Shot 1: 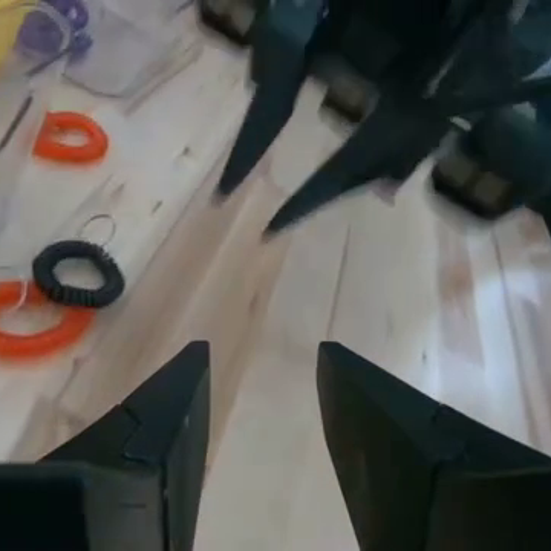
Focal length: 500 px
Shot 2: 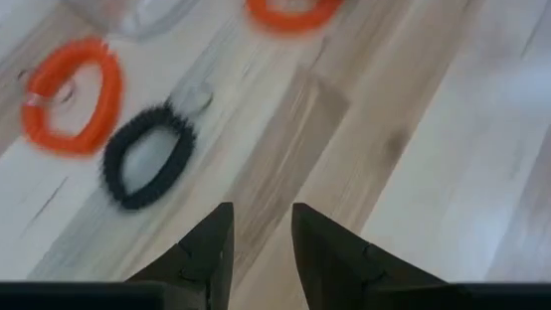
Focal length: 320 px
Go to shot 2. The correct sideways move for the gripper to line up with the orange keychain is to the left.
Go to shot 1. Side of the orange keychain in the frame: left.
